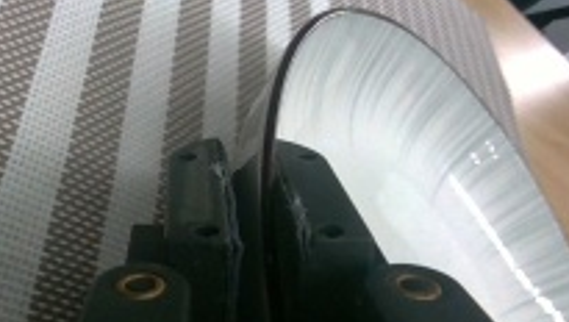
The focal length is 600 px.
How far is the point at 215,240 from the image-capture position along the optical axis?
80 mm

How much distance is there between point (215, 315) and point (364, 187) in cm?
13.3

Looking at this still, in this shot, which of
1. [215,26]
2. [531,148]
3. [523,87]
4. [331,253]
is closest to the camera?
[331,253]

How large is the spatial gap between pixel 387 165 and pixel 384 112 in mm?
18

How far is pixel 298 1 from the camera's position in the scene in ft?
0.741

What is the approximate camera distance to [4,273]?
99 millimetres

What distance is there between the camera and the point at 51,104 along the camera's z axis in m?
0.122

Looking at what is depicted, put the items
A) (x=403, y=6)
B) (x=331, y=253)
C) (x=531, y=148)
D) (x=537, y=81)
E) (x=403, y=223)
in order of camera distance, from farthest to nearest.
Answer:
(x=537, y=81) > (x=531, y=148) > (x=403, y=6) > (x=403, y=223) > (x=331, y=253)

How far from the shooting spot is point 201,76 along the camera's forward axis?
164mm

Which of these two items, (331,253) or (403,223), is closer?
(331,253)

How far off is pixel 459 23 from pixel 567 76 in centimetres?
17.8

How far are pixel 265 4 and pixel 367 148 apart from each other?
60 millimetres

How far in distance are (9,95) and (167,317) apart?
73 mm

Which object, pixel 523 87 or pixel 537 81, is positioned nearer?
pixel 523 87

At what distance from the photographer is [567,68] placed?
0.505 meters

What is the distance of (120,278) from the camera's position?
0.072 metres

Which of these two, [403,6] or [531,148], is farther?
[531,148]

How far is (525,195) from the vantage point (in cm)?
23.1

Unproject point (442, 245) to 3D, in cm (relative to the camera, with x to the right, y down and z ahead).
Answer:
(5.4, 3.0, 22.0)

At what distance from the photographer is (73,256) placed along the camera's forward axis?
4.36 inches

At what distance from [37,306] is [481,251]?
6.57 inches

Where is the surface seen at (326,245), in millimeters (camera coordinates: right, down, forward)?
(5, 11, 80)

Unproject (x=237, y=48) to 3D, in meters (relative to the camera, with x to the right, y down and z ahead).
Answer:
(-0.015, -0.034, 0.183)
